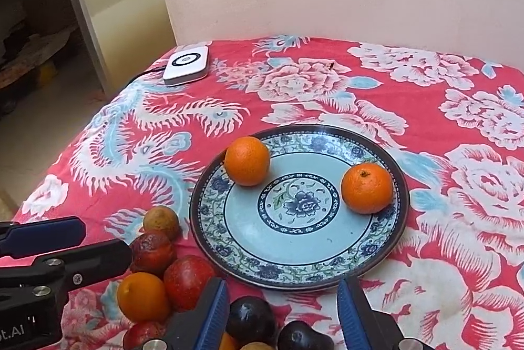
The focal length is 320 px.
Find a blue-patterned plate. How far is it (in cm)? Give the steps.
Location: (288, 232)
Edges: (190, 207), (408, 207)
Size in the image = 408 - 190 = 218 px
Real size: about 14.6 cm
Distance = focal length * real size / size in the image = 320 * 14.6 / 218 = 21.4 cm
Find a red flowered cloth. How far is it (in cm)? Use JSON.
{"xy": [501, 266], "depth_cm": 17.2}
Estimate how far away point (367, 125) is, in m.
0.287
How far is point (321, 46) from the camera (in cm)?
41.8
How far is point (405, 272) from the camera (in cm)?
18.3
